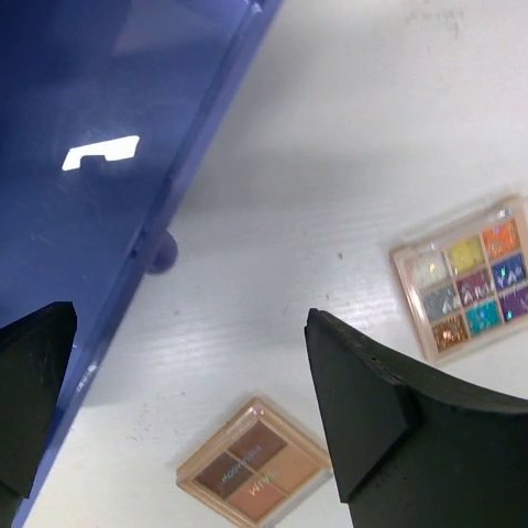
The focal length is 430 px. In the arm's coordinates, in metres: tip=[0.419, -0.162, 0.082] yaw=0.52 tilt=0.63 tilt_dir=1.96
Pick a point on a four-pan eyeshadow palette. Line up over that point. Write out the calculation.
Four-pan eyeshadow palette: at (260, 466)
Spot straight below the gripper: (180, 267)
Offset right in the picture: about 0.044 m
Offset up in the picture: about -0.120 m
Picture right, in the arm's axes = (cos(yaw), sin(yaw)) = (cos(0.52), sin(0.52)) = (0.868, 0.497)
Picture up, in the arm's axes = (-sin(yaw), cos(yaw)) = (-0.497, 0.868)
Move = offset right * picture right + offset up * picture up = 0.044 * (0.868, 0.497) + (-0.120) * (-0.497, 0.868) = (0.098, -0.082) m
Target = tip + move = (0.419, -0.162) + (0.098, -0.082) = (0.517, -0.244) m
Length of the move = sqrt(0.098^2 + (-0.082)^2) = 0.128 m
Lined up already (within 0.02 m)? 0.128 >= 0.02, so no
